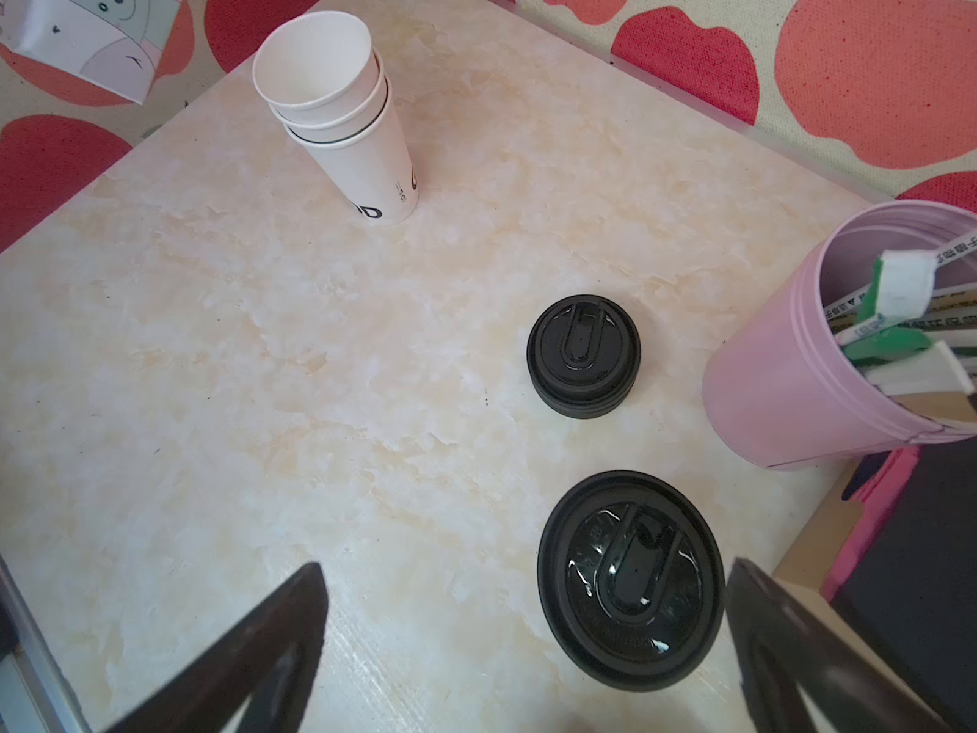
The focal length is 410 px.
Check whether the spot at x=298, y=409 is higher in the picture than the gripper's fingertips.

yes

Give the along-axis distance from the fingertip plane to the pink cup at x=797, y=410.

124 millimeters

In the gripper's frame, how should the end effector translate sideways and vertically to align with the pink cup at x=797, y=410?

right by 152 millimeters, down by 43 millimeters

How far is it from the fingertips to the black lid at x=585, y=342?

226 millimeters

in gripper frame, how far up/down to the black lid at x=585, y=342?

down by 48 millimeters

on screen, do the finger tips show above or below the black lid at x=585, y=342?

below

